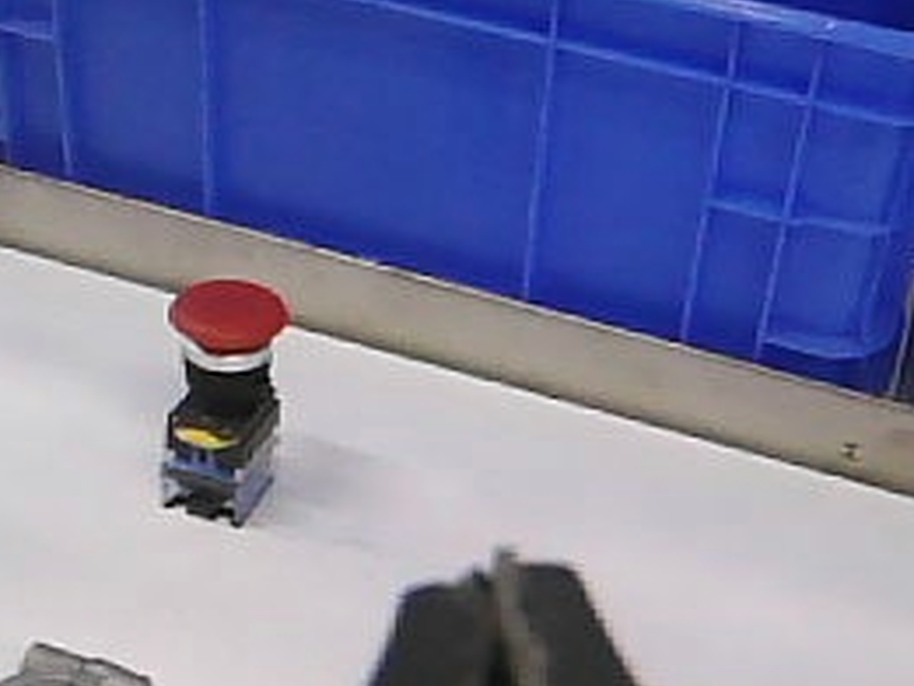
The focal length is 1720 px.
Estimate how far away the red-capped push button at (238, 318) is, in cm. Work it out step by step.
Physical size ~ 3.8 cm
Opposite edges: (169, 318), (288, 318)
Apparent size = 288 - 169 = 119 px
Depth = focal length * physical size / apparent size = 1720 * 3.8 / 119 = 54.9 cm
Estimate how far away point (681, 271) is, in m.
0.645
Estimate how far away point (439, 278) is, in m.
0.684
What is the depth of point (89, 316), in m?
0.693
